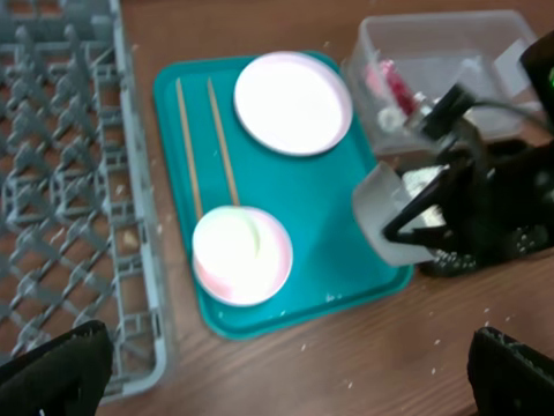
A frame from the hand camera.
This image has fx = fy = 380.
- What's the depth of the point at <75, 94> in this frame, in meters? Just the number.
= 0.528
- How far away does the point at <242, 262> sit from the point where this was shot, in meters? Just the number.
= 0.414
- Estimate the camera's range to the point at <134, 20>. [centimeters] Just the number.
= 61.0
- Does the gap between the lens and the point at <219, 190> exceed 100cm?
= no
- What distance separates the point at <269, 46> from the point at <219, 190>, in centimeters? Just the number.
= 28.2
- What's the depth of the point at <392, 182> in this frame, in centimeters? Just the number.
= 36.2
